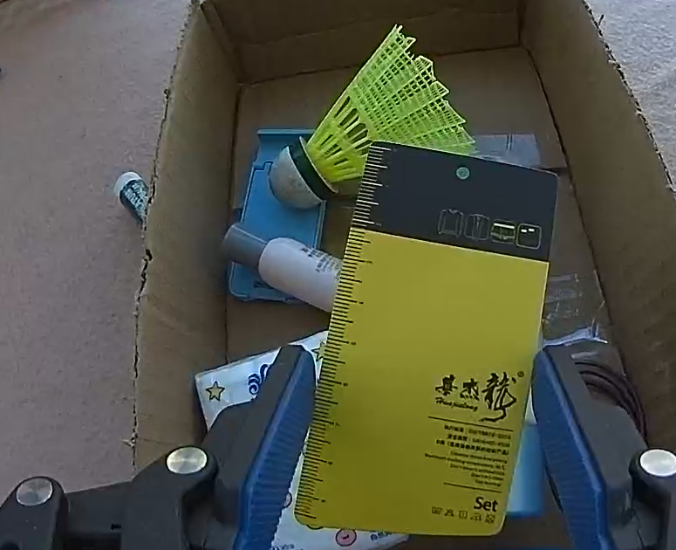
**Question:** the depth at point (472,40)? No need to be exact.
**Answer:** 25 centimetres

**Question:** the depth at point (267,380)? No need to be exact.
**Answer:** 11 centimetres

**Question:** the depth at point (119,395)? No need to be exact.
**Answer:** 23 centimetres

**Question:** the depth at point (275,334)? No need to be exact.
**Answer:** 22 centimetres

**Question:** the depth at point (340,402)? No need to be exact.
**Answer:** 12 centimetres

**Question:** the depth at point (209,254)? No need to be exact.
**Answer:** 22 centimetres

